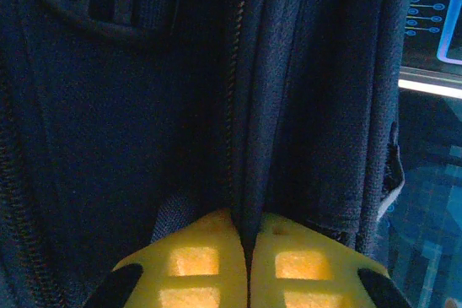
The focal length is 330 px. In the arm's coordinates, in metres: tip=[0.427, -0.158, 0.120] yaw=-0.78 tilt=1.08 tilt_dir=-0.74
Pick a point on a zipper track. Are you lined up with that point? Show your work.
Zipper track: at (18, 229)
Going straight down, the gripper lands at: (184, 204)
Gap right in the image ≈ -0.038 m
Gap up in the image ≈ 0.014 m (measured parallel to the ground, though from here the point appears below the landing spot)
Image right, in the arm's axes = (cos(yaw), sin(yaw)) = (cos(-0.78), sin(-0.78)) = (0.711, -0.703)
Image up, in the arm's axes = (-sin(yaw), cos(yaw)) = (0.703, 0.711)
Move = gap right · image right + gap up · image up = -0.038 · (0.711, -0.703) + 0.014 · (0.703, 0.711) = (-0.017, 0.037) m
Goal = tip + move = (0.427, -0.158) + (-0.017, 0.037) = (0.410, -0.121) m
Length of the move = √((-0.017)² + 0.037²) = 0.041 m
Lined up (within 0.02 m)? 0.041 ≥ 0.02, so no
